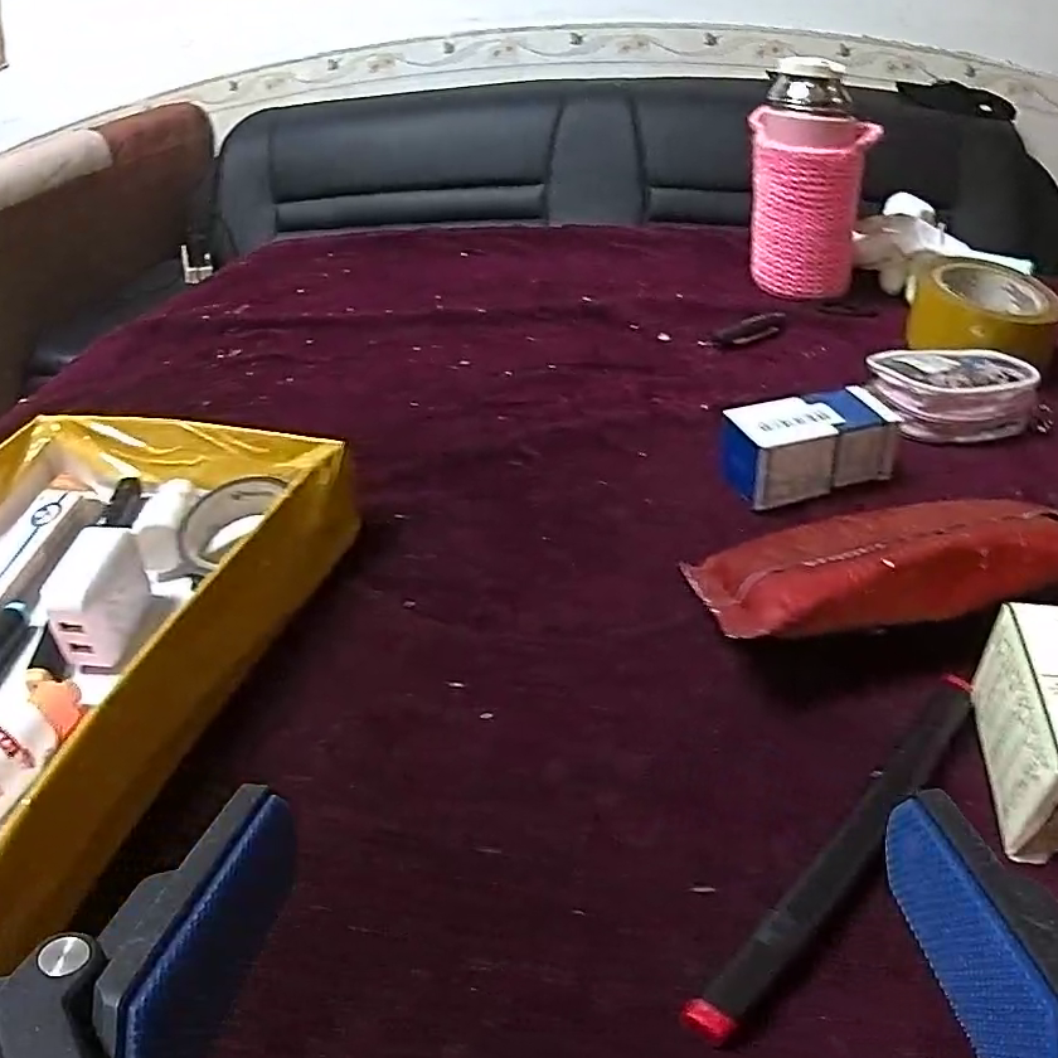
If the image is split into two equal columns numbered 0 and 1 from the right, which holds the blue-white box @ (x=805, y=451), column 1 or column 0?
column 0
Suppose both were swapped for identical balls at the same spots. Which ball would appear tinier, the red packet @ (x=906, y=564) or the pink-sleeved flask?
the pink-sleeved flask
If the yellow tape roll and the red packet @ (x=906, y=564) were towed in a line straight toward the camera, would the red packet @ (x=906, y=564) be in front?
yes
